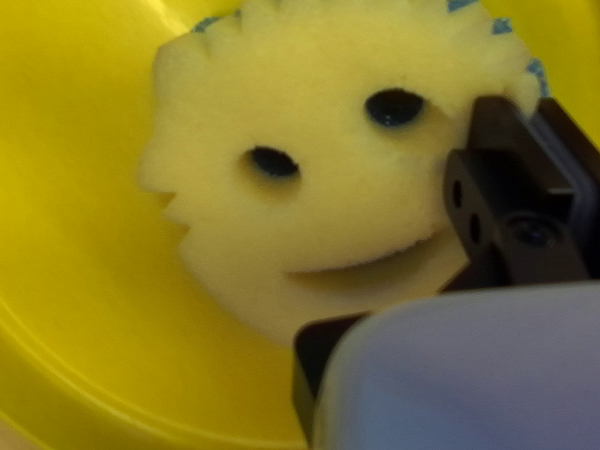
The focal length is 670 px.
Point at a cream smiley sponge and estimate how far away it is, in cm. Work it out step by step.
Location: (318, 87)
Edges: (184, 225), (528, 50)
Size in the image = √((528 - 184)² + (225 - 50)²) = 386 px
True size ≈ 9.3 cm
Distance = focal length × true size / size in the image = 670 × 9.3 / 386 = 16.1 cm
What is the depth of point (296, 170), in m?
0.175
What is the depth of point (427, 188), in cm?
16.1
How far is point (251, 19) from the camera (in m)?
0.152
